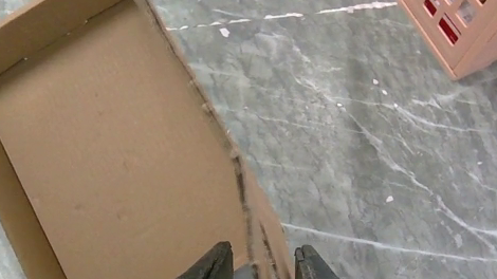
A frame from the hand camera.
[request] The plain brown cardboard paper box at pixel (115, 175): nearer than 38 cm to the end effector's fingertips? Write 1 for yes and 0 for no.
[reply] 1
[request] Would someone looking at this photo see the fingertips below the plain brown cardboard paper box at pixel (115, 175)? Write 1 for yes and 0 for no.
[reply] 1
